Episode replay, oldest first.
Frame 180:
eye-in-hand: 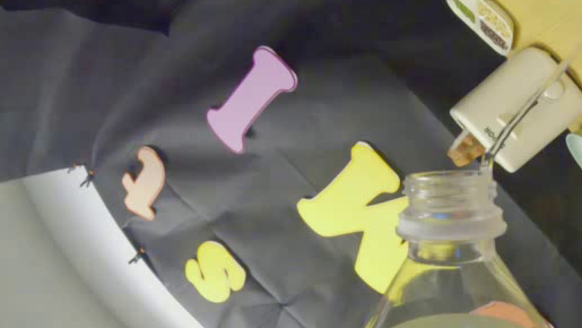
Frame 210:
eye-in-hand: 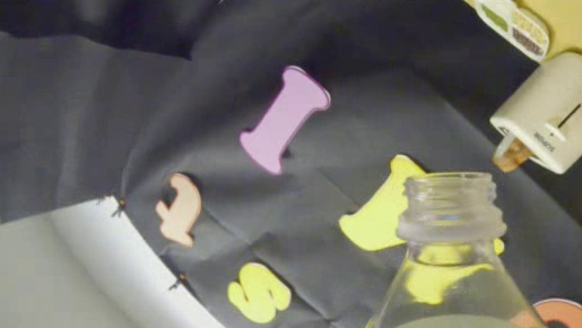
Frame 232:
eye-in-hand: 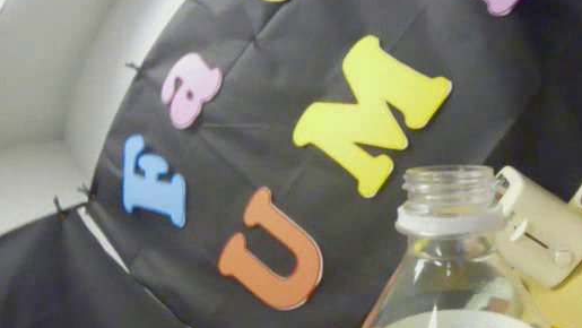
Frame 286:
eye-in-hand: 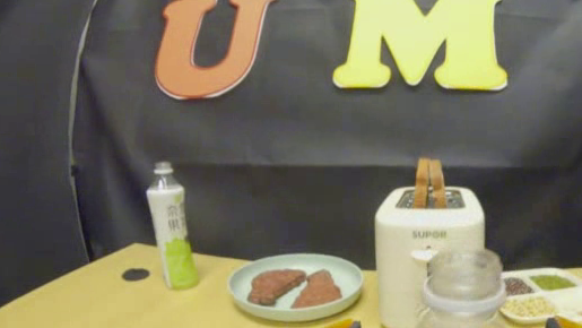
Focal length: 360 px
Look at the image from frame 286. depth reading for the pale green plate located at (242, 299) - 47 centimeters.
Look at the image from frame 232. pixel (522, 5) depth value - 65 centimeters.
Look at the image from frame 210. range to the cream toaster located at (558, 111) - 37 centimeters.
